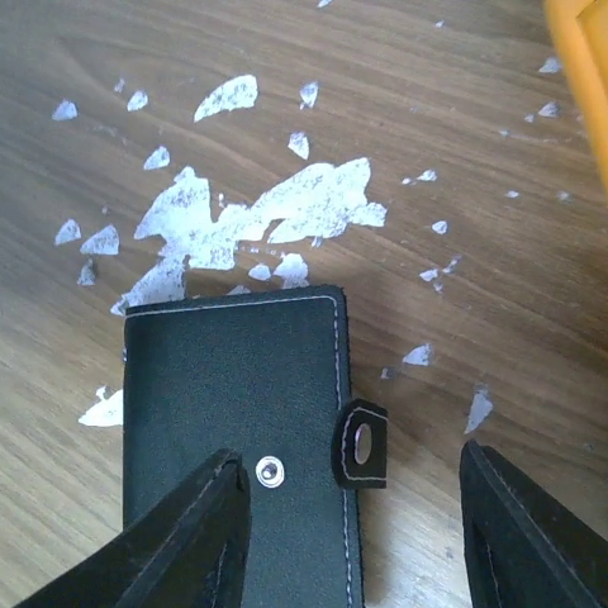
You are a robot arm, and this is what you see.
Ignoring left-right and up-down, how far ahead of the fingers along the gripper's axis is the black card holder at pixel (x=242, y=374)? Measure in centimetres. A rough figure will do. 5
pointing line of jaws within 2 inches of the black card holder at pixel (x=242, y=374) Yep
